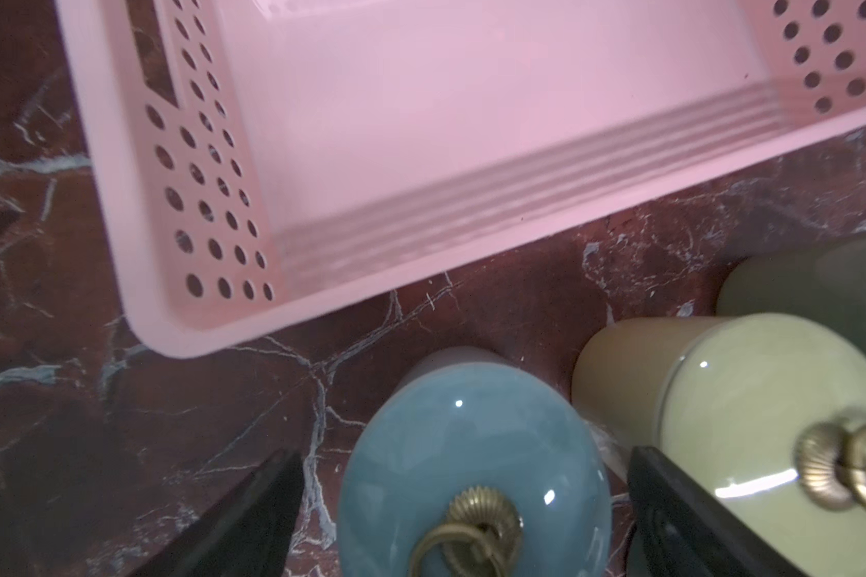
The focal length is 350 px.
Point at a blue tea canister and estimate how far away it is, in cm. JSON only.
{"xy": [474, 457], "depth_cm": 8.0}
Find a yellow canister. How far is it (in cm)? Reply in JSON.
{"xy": [747, 403], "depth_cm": 10.5}
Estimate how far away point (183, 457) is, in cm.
17.4
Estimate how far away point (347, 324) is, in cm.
18.7
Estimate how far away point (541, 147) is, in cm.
20.4
